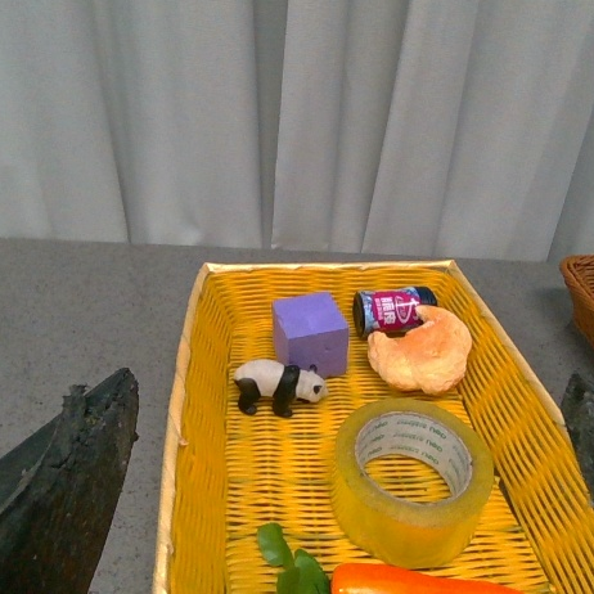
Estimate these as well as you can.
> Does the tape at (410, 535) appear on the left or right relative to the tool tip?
right
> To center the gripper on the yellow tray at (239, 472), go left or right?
left
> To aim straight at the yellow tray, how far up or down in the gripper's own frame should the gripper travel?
0.253 meters down
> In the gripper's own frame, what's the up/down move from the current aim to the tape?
0.226 meters down
